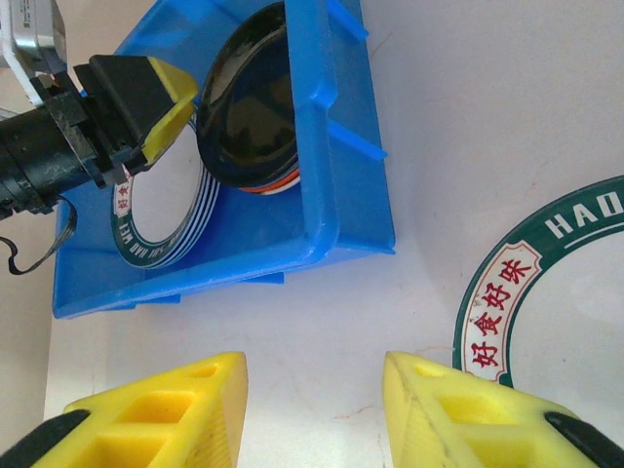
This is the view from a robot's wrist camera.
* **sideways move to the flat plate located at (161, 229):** Left by 15.6 cm
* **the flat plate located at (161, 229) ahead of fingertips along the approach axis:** 27.9 cm
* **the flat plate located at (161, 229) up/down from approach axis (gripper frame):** Down by 9.9 cm
